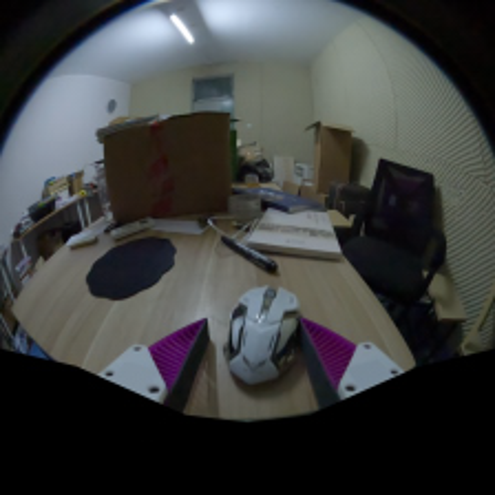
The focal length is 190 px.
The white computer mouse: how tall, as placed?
44 millimetres
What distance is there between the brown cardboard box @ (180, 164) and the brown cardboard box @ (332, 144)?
1799 millimetres
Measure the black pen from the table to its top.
16 millimetres
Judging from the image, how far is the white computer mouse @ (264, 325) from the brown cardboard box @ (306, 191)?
2358 millimetres
